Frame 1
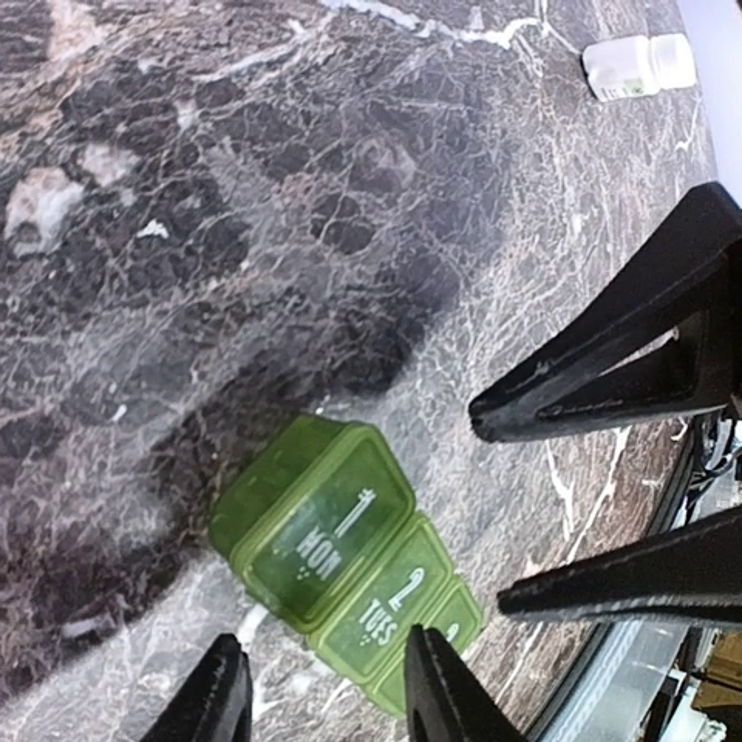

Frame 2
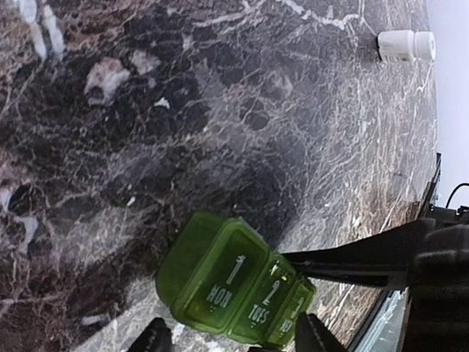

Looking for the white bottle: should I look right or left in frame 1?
Right.
